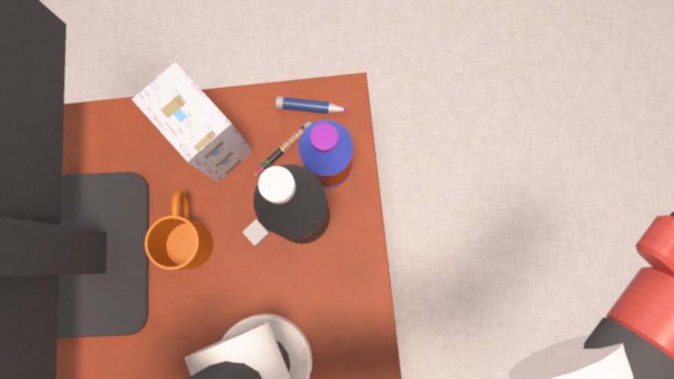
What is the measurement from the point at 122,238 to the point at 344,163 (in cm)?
32.9

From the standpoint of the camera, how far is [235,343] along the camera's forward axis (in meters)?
0.559

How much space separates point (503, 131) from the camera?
1519mm

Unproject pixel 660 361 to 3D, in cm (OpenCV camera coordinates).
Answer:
(23.3, 12.4, 41.0)

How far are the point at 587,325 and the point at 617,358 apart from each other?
114.5 centimetres

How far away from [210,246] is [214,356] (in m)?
0.226

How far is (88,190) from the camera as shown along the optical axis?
777mm

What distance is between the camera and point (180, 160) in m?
0.792

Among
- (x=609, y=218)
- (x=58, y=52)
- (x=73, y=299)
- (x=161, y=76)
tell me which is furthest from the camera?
(x=609, y=218)

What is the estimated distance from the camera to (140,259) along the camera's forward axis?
0.764 meters

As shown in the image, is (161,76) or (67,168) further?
(67,168)

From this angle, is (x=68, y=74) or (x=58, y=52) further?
(x=68, y=74)

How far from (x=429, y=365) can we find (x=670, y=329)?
1.082 m

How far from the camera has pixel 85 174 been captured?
78.1 centimetres

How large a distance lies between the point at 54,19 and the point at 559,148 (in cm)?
124.4

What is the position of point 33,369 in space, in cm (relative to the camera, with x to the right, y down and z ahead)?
(-33.4, 19.8, 62.5)

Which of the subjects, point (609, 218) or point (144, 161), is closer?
point (144, 161)

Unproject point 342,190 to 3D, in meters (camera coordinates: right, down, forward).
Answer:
(0.008, 0.002, 0.783)

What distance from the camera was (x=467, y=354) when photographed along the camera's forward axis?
144.1 centimetres

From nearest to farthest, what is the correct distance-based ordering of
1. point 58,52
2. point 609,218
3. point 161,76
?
point 161,76
point 58,52
point 609,218

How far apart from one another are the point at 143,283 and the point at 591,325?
1.160 m

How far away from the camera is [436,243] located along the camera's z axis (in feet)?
4.858

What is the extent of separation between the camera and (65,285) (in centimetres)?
76.0
